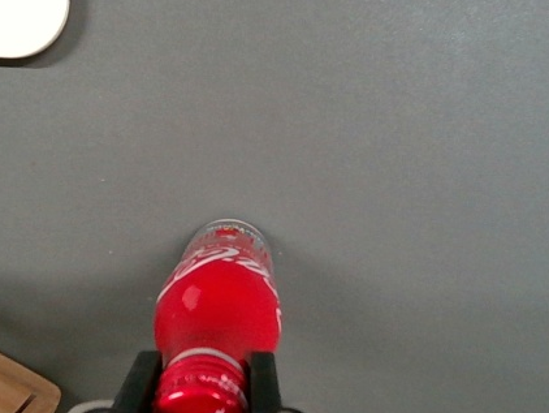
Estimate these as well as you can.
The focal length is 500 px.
depth at the point at x=281, y=166: 314 mm
3D distance between the point at x=457, y=237 and the point at x=530, y=252: 48 mm
camera range to the point at x=530, y=252: 333 mm
greater camera distance (the point at x=241, y=257, the point at x=536, y=412): the point at x=536, y=412
the point at x=445, y=259 z-depth: 330 mm
the point at x=281, y=166 ↔ the point at x=536, y=412 distance: 239 mm
depth of the point at x=457, y=237: 329 mm
real distance the point at x=445, y=259 to the point at x=497, y=236: 36 mm
